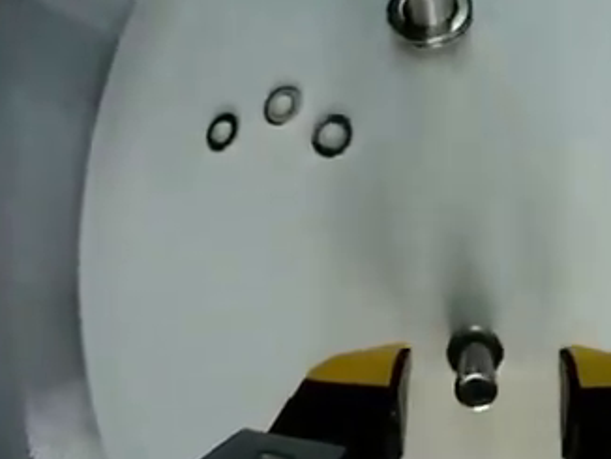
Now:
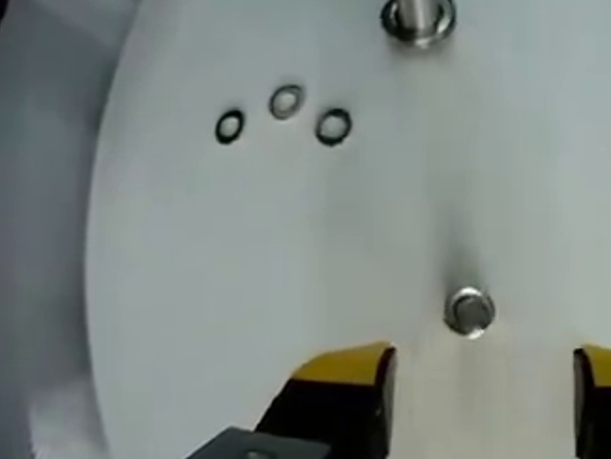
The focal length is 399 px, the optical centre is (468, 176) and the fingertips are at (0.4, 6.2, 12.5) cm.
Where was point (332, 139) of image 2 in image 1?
[331, 150]
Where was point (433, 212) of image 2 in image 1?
[440, 224]
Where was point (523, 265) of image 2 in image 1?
[531, 273]
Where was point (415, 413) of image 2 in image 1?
[426, 417]
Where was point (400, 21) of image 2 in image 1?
[409, 17]
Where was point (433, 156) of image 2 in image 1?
[443, 168]
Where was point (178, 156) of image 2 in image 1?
[172, 159]
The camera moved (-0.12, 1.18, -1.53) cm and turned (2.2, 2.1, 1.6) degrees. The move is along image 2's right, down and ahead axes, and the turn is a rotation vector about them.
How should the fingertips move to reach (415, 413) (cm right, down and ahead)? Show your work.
Match in image 1: (426, 417)
Lens distortion: too large to triangulate
Depth ≈ 13.8 cm
Right of the camera ≈ -2.1 cm
Down from the camera ≈ 9.4 cm
From the fingertips = (right, down, depth) - fingertips = (-2.1, 9.4, 13.8) - (0.4, 6.2, 12.5) = (-2.5, 3.2, 1.3) cm
Between the fingers? no
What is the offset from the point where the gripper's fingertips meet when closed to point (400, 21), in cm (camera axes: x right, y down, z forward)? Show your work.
Match in image 1: (409, 17)
Lens distortion: too large to triangulate
Depth ≈ 17.7 cm
Right of the camera ≈ -3.3 cm
Down from the camera ≈ -7.4 cm
From the fingertips = (right, down, depth) - fingertips = (-3.3, -7.4, 17.7) - (0.4, 6.2, 12.5) = (-3.7, -13.6, 5.2) cm
Between the fingers? no
